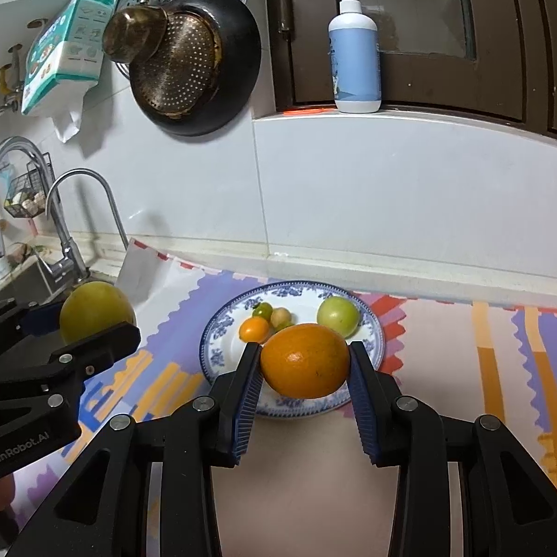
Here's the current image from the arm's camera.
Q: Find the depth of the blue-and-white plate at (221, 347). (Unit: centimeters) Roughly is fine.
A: It's roughly 33 cm from the lens.
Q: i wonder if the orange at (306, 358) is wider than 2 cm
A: yes
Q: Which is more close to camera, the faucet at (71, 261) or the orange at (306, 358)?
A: Looks like the orange.
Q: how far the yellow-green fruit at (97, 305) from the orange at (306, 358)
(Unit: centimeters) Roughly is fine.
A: I get 11 cm.
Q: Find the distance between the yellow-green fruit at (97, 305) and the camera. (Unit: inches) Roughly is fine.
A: That's 5 in.
